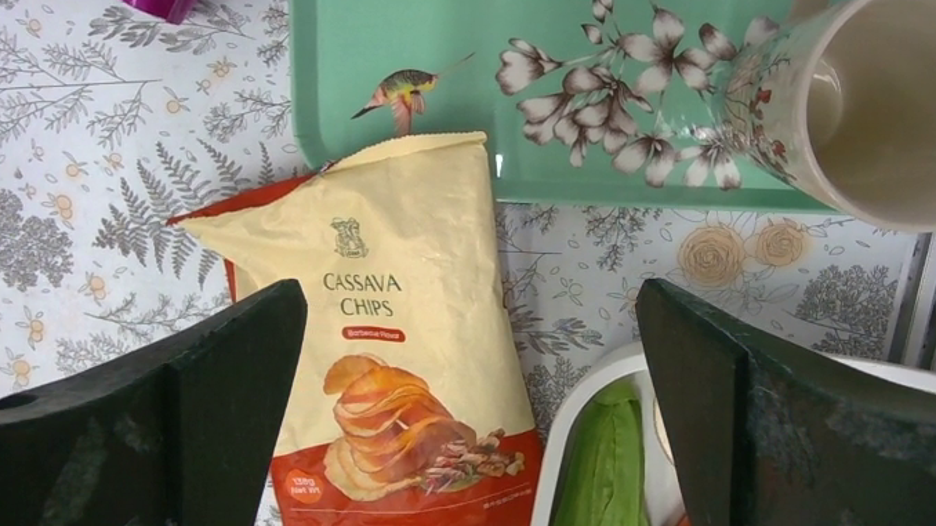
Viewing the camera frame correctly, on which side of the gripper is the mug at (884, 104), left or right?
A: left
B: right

B

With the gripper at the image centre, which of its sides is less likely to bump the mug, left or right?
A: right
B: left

B

